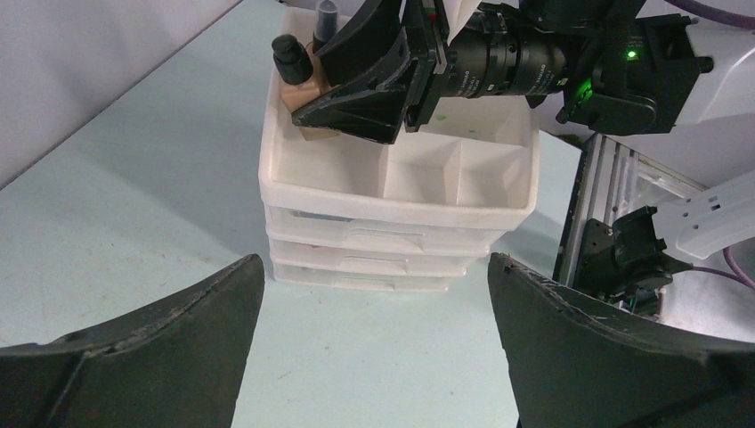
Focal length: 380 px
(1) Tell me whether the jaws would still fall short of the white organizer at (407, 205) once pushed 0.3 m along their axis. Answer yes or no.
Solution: no
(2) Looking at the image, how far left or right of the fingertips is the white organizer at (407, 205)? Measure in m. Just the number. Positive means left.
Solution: -0.025
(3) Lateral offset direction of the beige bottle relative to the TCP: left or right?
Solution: left
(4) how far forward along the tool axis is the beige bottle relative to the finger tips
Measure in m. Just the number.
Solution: 0.188
